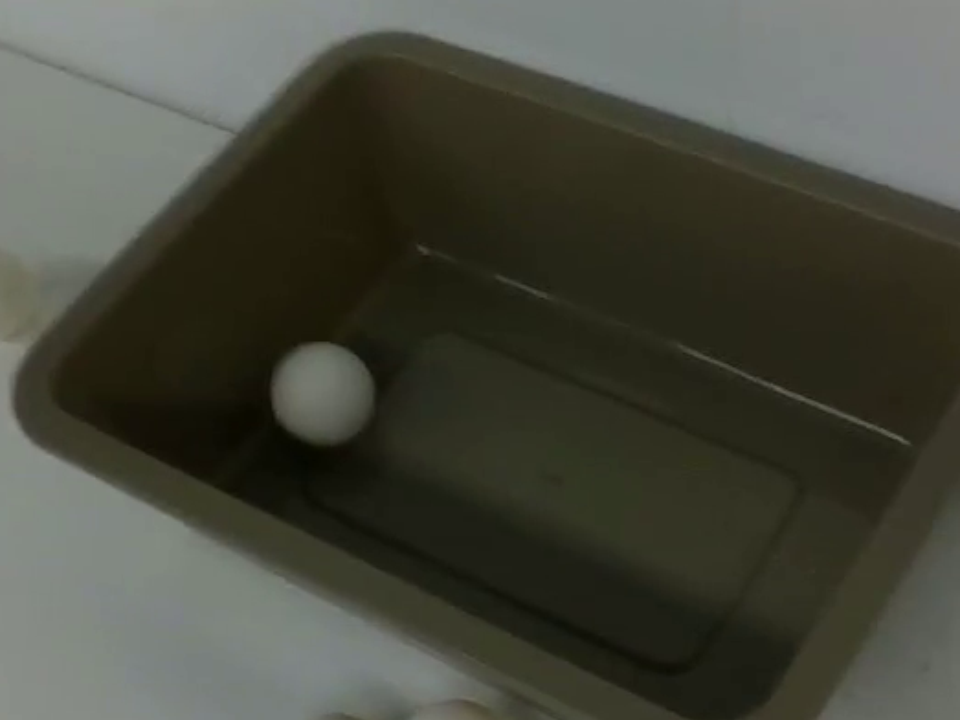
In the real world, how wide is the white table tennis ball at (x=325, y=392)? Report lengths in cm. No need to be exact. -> 4 centimetres
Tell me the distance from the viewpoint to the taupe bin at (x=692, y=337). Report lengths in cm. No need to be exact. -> 67 centimetres
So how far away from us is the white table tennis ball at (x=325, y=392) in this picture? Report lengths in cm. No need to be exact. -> 64 centimetres
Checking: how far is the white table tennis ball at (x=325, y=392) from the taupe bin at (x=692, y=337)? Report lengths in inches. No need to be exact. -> 6 inches
